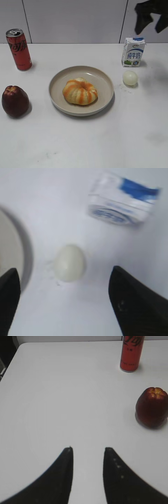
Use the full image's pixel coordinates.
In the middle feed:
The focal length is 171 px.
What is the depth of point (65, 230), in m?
0.302
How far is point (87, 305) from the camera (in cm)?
32.0
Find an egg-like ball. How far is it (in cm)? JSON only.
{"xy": [70, 263], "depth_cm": 30.6}
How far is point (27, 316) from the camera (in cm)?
33.6
